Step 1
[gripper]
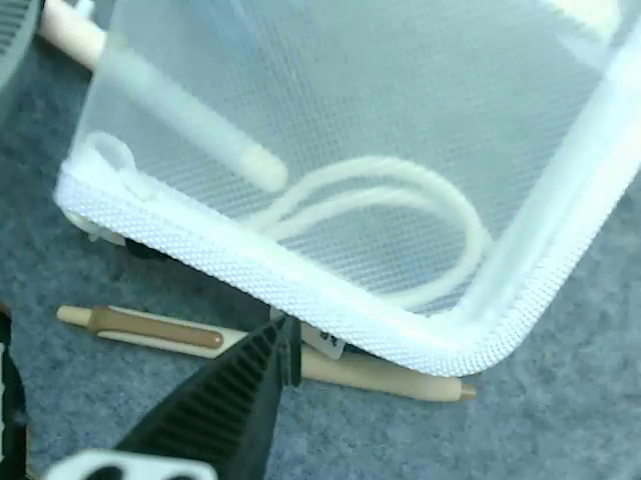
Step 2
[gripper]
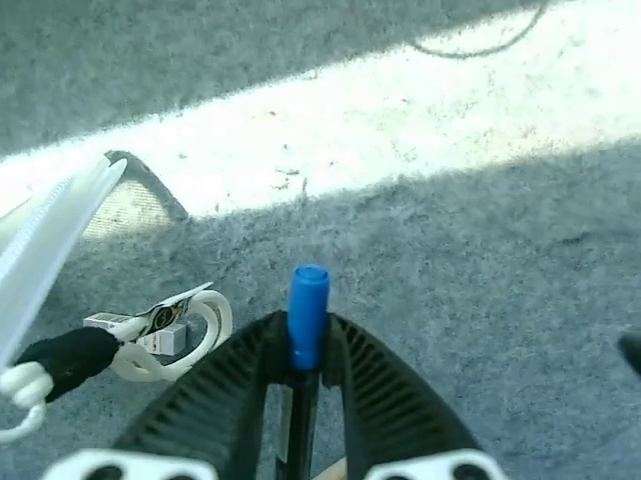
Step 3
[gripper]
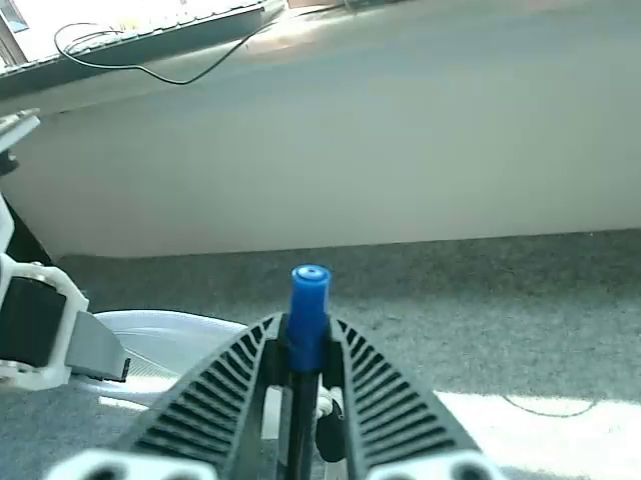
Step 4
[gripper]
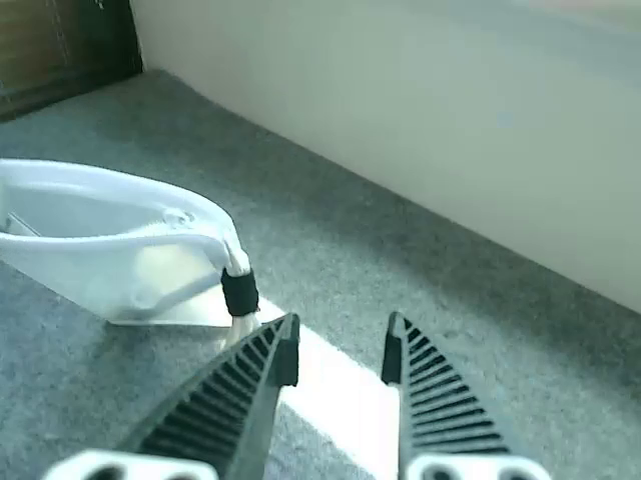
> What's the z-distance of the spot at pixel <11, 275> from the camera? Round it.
Roughly 40 cm
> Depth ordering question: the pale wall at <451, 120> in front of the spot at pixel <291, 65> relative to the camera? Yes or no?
Yes
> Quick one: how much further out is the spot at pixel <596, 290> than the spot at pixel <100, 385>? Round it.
Roughly 10 cm
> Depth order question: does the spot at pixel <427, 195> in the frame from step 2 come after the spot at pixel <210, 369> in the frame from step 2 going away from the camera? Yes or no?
Yes
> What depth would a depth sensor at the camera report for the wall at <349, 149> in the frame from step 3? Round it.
Roughly 50 cm
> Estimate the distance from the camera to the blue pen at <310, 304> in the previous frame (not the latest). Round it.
Roughly 11 cm
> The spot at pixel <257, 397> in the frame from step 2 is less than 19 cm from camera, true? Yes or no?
Yes
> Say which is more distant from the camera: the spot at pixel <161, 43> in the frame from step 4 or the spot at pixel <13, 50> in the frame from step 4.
The spot at pixel <161, 43> in the frame from step 4
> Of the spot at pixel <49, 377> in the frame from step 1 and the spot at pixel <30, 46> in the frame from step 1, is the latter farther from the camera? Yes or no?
No
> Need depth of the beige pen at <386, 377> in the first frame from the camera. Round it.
Roughly 15 cm
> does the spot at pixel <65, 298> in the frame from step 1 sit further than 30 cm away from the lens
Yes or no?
No
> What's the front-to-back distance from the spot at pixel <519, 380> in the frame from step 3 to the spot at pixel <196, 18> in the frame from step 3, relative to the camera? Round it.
Roughly 9 cm
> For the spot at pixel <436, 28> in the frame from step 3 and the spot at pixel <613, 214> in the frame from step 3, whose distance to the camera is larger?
The spot at pixel <613, 214> in the frame from step 3
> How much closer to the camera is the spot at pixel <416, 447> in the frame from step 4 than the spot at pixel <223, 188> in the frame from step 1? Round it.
7 cm
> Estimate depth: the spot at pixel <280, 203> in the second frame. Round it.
Roughly 26 cm
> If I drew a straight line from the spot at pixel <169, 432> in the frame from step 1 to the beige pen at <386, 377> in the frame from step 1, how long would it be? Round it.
Roughly 9 cm
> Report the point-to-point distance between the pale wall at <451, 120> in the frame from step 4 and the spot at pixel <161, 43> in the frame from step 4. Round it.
Roughly 45 cm
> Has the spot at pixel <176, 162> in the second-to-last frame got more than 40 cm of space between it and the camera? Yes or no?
Yes
